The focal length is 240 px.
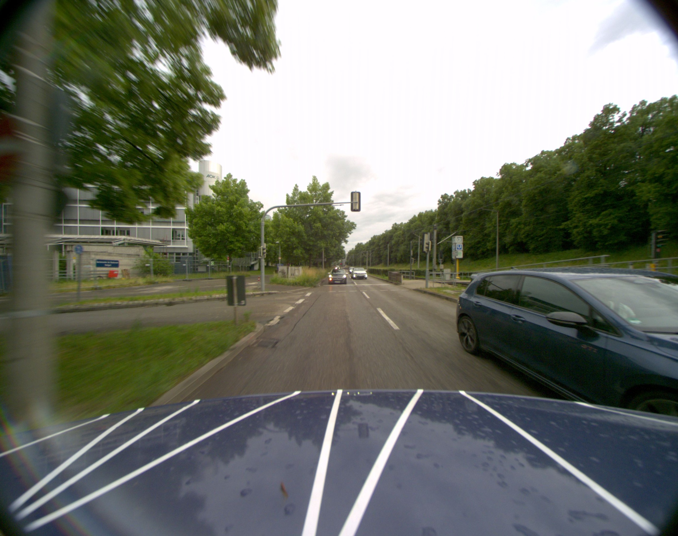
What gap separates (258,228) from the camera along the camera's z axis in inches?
1271

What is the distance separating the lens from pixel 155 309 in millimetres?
10356

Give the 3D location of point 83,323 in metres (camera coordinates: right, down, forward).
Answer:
(-8.40, 1.72, 7.77)

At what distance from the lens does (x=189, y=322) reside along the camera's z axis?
25.2 ft

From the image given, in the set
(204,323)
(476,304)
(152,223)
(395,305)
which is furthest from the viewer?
(395,305)

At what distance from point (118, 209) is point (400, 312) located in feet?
27.1

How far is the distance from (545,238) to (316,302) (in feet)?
129

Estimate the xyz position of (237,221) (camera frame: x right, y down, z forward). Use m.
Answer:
(-13.02, -6.31, 30.23)

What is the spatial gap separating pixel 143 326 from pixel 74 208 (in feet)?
183

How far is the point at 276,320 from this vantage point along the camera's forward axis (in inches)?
307

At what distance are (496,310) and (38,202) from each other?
6141 mm

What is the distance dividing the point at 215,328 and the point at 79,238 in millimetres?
39541

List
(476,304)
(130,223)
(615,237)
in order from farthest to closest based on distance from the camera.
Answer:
(615,237) → (130,223) → (476,304)

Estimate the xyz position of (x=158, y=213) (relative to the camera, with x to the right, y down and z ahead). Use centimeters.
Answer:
(-508, -159, 664)

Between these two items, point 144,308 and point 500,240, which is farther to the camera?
point 500,240

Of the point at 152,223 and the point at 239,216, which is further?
the point at 239,216

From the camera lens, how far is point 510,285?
3.65m

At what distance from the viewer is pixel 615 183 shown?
27.1 m

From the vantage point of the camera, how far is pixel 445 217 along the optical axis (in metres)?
62.5

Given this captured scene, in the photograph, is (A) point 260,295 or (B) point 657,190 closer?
(A) point 260,295

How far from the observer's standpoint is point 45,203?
2162 mm

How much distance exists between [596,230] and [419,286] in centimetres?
2563

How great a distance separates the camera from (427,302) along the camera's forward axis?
418 inches
